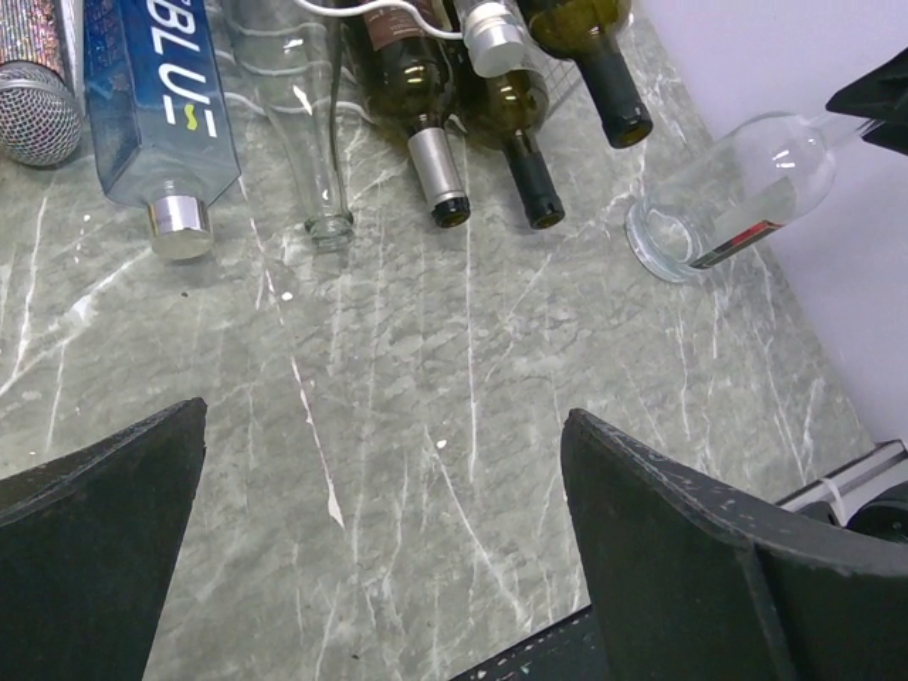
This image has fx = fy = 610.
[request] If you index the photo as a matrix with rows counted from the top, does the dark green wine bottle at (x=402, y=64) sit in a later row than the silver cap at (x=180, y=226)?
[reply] no
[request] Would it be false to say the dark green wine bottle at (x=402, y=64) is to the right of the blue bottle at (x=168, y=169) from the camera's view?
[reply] no
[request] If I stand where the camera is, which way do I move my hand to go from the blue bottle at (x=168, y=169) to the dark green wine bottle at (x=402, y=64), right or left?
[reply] right
